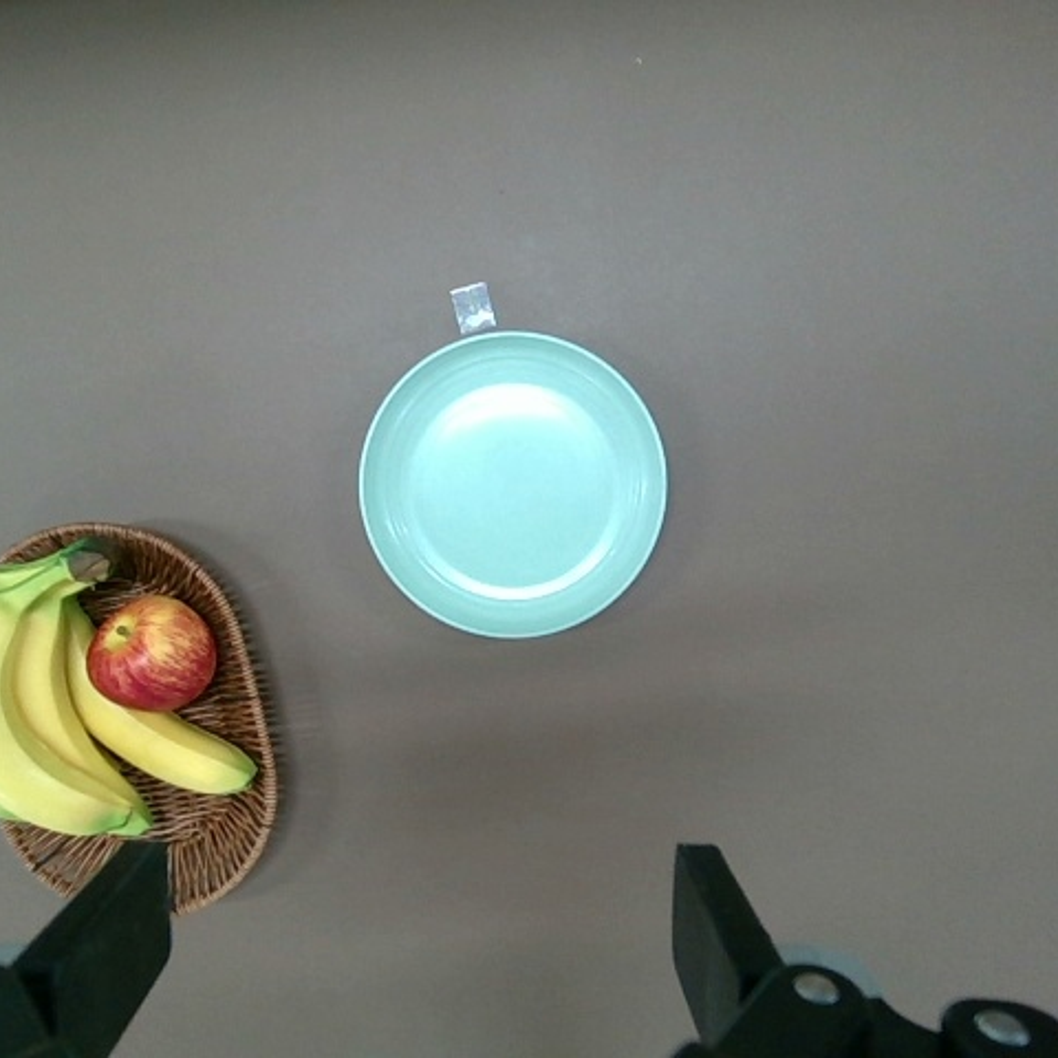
<question>distance camera the brown wicker basket
(Unit: cm) A rough figure will do.</question>
<answer>~60 cm.</answer>
<question>distance camera the small tape tag
(Unit: cm) A rough figure will do.</question>
<answer>~56 cm.</answer>
<question>distance camera the mint-green plate
(Unit: cm) A rough figure will do.</question>
<answer>~57 cm.</answer>
<question>Could you tell me the width of the mint-green plate? (Unit: cm) A rough figure will do.</question>
<answer>~20 cm.</answer>
